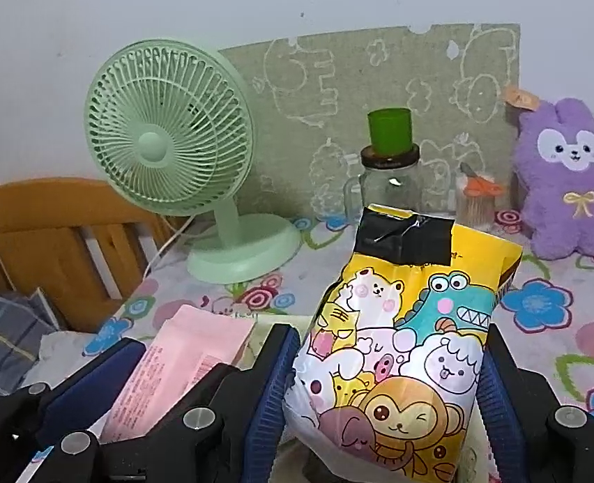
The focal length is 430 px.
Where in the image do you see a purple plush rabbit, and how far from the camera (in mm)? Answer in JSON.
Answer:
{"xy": [569, 180], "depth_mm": 440}

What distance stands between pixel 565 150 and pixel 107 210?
772 mm

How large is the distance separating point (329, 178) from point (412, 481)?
59.7 centimetres

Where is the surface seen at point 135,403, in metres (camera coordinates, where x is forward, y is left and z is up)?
(0.140, 0.060, -0.057)

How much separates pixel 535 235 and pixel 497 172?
0.143 metres

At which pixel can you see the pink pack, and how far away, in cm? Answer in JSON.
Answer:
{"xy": [179, 363], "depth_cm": 14.8}

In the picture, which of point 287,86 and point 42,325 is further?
point 42,325

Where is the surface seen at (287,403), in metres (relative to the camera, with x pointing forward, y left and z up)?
(0.106, 0.004, -0.042)

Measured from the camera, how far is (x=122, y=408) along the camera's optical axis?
5.50 inches

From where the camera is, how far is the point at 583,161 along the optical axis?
43.8cm

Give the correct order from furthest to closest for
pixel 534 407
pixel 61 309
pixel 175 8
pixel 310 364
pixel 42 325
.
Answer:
pixel 61 309 > pixel 42 325 > pixel 175 8 > pixel 310 364 > pixel 534 407

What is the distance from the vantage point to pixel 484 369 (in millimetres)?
94

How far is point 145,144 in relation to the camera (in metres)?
0.436

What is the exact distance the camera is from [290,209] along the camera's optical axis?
0.708 m

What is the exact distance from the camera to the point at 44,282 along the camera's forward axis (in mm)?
954

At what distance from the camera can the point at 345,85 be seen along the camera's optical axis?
0.585 metres

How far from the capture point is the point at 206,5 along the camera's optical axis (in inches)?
22.57

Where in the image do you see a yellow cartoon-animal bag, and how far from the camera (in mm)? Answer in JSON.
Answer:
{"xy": [402, 363], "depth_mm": 100}

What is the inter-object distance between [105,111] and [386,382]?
0.459m

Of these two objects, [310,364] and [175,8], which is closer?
[310,364]
